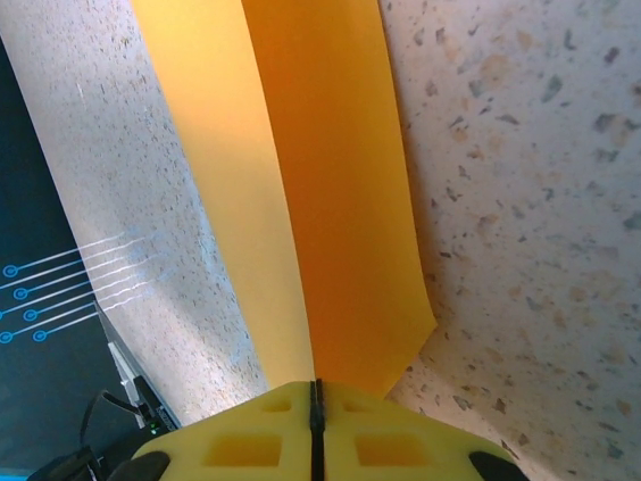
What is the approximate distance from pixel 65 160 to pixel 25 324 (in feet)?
1.107

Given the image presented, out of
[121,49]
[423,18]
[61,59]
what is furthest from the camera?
[61,59]

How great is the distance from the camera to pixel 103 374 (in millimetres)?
722

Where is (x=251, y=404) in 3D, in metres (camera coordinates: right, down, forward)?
(-0.012, 0.029, 0.078)

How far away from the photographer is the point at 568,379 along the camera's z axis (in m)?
0.073

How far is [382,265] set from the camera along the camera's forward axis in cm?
8.7

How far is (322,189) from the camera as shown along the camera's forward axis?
8.0 cm

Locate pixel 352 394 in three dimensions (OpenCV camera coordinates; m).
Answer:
(0.006, 0.028, 0.082)

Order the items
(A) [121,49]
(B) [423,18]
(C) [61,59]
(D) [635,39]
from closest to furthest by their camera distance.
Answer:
(D) [635,39], (B) [423,18], (A) [121,49], (C) [61,59]

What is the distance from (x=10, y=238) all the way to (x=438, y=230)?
2.230 feet

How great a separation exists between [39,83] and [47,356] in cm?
44.4

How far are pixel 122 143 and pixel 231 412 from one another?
0.679 ft

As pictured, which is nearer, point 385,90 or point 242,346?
point 385,90

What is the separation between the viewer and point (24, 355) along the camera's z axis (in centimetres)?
64.4

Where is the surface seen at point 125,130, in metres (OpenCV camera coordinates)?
(-0.101, -0.057, 0.228)

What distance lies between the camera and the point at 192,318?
0.812 feet

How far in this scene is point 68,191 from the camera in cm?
48.5

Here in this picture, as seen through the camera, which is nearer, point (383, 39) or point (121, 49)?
point (383, 39)

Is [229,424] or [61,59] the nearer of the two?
[229,424]

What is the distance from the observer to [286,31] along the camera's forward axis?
7.3 centimetres

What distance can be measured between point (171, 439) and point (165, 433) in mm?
438

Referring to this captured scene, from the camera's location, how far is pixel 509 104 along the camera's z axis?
0.214 feet

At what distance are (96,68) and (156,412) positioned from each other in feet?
1.193
